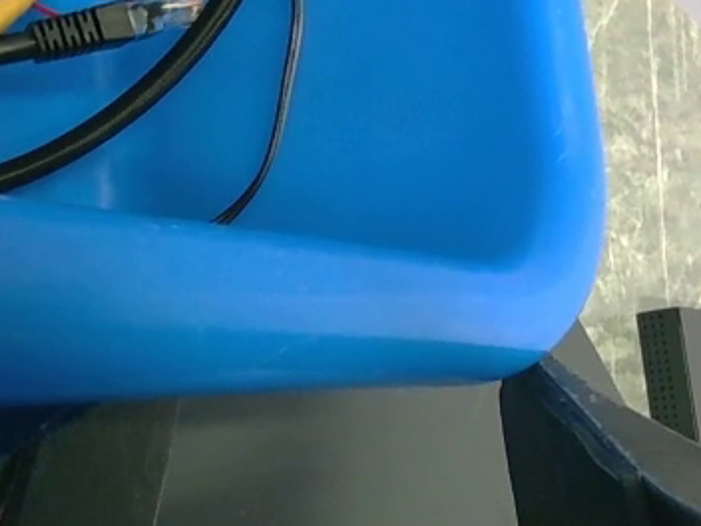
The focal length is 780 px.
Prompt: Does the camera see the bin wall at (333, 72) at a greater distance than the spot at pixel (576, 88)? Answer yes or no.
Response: Yes

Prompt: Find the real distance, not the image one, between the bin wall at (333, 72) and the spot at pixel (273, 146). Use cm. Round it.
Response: Close to 2 cm.

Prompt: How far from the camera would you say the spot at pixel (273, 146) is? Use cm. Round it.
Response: Depth: 17 cm.

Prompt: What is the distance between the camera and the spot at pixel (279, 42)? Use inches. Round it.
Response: Approximately 7 in.

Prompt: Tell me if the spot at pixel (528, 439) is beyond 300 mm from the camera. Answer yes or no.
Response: No

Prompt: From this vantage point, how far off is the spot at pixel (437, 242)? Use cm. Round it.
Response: Around 15 cm.

